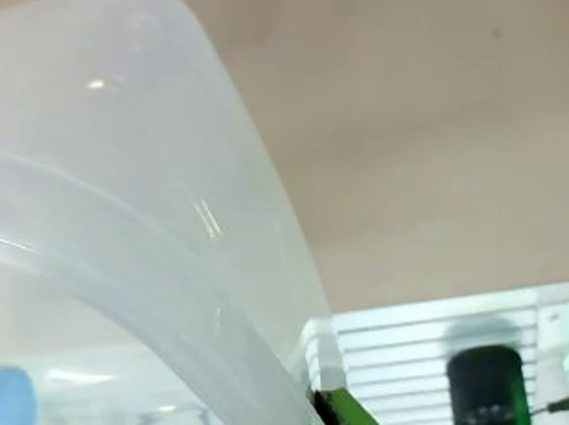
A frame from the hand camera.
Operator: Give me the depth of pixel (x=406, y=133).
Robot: roughly 302mm
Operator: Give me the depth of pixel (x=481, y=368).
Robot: roughly 618mm
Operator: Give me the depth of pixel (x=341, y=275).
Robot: roughly 367mm
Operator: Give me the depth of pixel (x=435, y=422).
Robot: roughly 711mm
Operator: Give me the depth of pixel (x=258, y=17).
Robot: roughly 269mm
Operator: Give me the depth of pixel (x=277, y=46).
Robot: roughly 278mm
